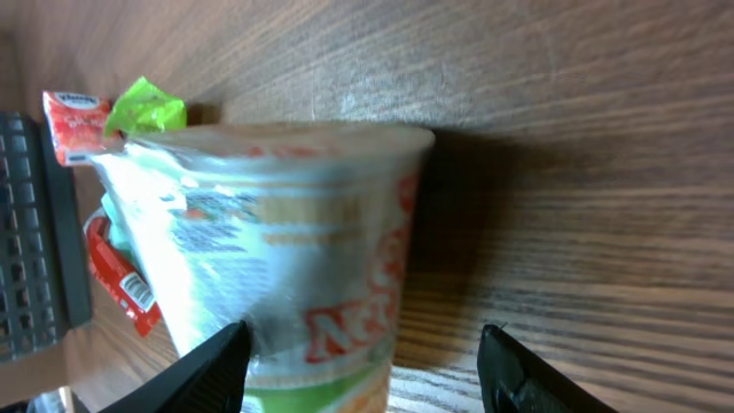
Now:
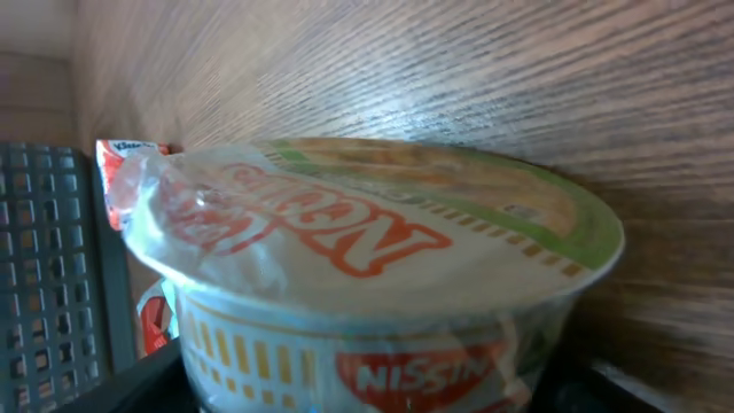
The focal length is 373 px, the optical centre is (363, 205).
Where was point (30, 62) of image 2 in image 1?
out of view
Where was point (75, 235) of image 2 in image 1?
[26, 191]
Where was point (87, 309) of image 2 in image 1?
[40, 258]
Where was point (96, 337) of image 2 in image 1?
[50, 284]
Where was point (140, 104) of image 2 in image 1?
[84, 68]
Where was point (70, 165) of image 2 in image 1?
[19, 127]
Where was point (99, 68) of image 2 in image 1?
[45, 38]
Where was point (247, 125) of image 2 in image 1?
[164, 73]
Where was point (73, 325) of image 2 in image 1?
[27, 272]
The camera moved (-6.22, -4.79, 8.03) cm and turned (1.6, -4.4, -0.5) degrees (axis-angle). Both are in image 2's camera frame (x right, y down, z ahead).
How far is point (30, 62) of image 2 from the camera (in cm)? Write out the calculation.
Match in image 1: out of view, so can't triangulate
Estimated depth ≈ 75.4 cm
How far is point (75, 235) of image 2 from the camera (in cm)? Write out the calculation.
Match in image 1: (26, 191)
Lens distortion: small
Without the rotation = (26, 191) rotated by (-1.6, 4.4, 0.5) degrees = (75, 199)
Shift in y = 199 − 235 = -36 px
Pixels from centre = 199 − 205 = -6 px
Depth = (focal length × move down − pixels from centre × move ahead) ÷ shift = (373 × (-4.79) − (-6) × 8.03) ÷ (-36) = (-1786.67 − (-48.18)) ÷ (-36) = -1738.49 ÷ (-36) = 48.3 cm
